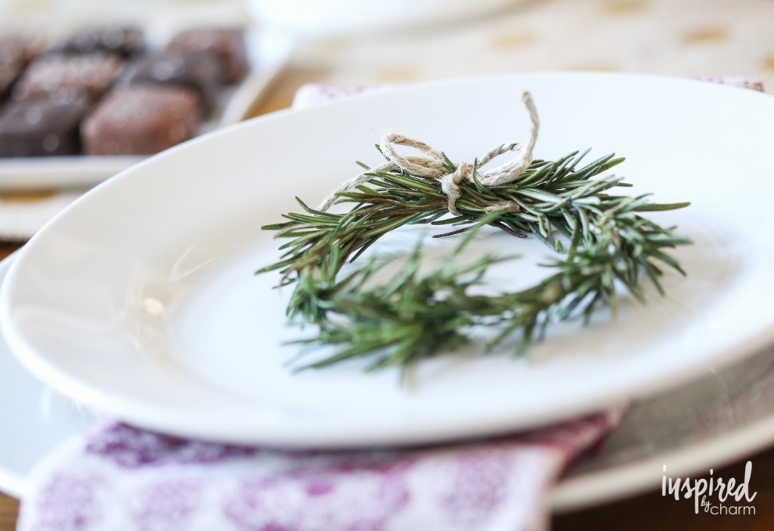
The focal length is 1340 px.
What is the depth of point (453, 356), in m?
0.32
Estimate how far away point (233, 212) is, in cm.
42.4
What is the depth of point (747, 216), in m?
0.37
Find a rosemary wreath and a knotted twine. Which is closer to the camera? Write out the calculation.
Rosemary wreath: at (445, 288), depth ≈ 32.5 cm
Knotted twine: at (441, 168), depth ≈ 38.9 cm
Depths: 32.5 < 38.9
Closer: rosemary wreath
